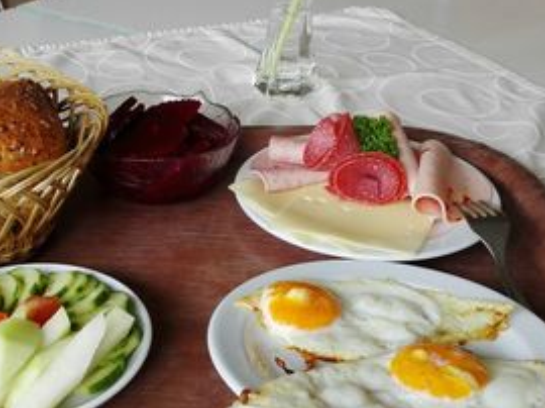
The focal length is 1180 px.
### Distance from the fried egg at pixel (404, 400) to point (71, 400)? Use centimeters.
16.3 centimeters

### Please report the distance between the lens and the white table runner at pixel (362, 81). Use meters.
0.998 meters

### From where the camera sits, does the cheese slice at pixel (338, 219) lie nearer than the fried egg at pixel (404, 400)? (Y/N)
N

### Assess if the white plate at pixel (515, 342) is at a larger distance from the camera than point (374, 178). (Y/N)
N

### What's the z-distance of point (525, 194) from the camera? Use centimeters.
78.4 centimeters

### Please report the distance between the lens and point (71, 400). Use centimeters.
58.3 centimeters

